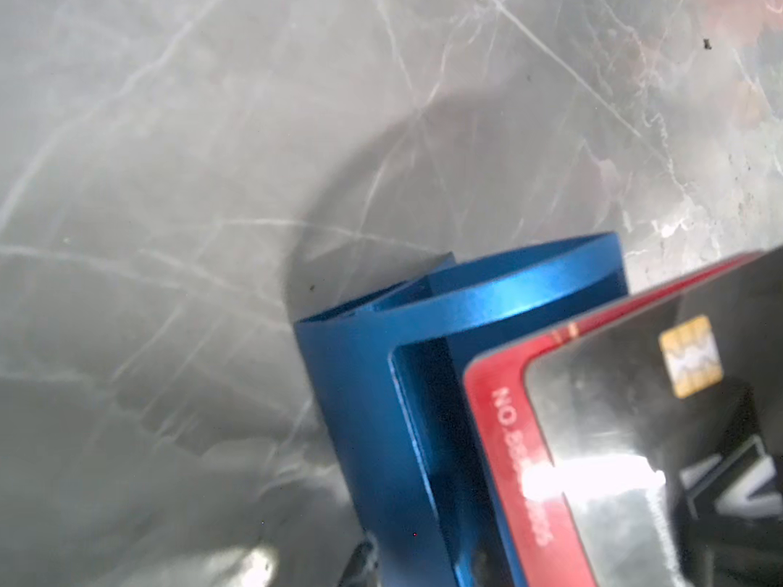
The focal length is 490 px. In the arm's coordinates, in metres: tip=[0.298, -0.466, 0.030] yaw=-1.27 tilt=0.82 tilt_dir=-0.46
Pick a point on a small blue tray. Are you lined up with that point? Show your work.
Small blue tray: pixel (374, 380)
Going straight down, the gripper lands at: (437, 562)
Error right in the picture: about -0.020 m
Error up in the picture: about 0.034 m
Picture right, in the arm's axes = (cos(yaw), sin(yaw)) = (cos(-1.27), sin(-1.27)) = (0.296, -0.955)
Picture up, in the arm's axes = (-sin(yaw), cos(yaw)) = (0.955, 0.296)
Move = error right * picture right + error up * picture up = -0.020 * (0.296, -0.955) + 0.034 * (0.955, 0.296) = (0.027, 0.029) m
Target = tip + move = (0.298, -0.466) + (0.027, 0.029) = (0.325, -0.437) m
Distance to move = sqrt(0.027^2 + 0.029^2) = 0.040 m
Lined up (within 0.02 m)? 0.040 >= 0.02, so no
